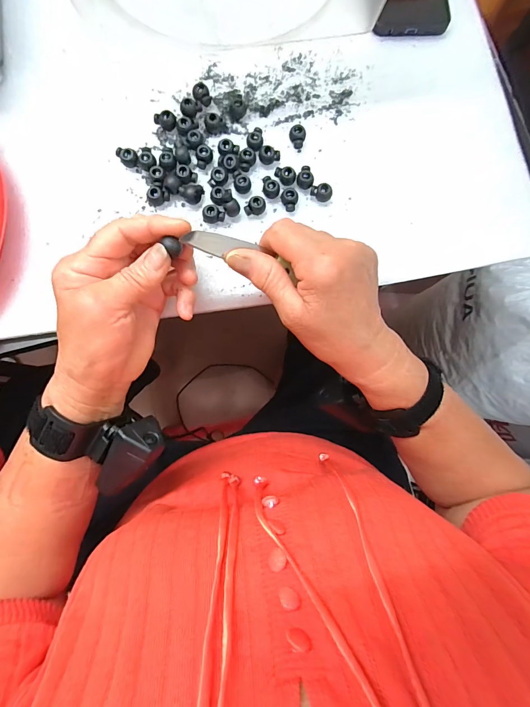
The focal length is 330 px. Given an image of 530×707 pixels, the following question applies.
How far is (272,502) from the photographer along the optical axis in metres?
0.25

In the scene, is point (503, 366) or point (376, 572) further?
point (503, 366)

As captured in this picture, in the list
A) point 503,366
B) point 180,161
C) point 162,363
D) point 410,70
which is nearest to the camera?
point 180,161

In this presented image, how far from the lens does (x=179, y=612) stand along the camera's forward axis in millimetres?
193

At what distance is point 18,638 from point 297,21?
559 millimetres

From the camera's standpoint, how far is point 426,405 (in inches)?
10.64

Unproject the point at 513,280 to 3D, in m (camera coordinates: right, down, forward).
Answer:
(0.379, -0.111, 0.509)

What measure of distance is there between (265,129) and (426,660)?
40.1 cm

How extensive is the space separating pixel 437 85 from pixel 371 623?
44.7 centimetres

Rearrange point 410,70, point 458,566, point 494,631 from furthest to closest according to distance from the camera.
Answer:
point 410,70 → point 458,566 → point 494,631

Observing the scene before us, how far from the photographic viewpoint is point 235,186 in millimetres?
302

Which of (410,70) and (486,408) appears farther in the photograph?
(486,408)

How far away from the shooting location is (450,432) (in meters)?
0.28

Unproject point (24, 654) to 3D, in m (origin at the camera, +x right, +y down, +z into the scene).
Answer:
(-0.156, 0.195, 0.216)

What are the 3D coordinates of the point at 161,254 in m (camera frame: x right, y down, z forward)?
(-0.072, -0.068, 0.230)

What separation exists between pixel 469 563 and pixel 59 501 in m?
0.30

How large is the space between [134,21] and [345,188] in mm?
255

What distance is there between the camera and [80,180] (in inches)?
11.87

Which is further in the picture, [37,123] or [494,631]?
[37,123]

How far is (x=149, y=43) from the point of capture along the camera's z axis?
317mm

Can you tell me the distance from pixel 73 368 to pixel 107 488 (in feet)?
0.35

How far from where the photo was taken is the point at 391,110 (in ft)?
1.06

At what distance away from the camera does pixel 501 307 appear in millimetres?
506
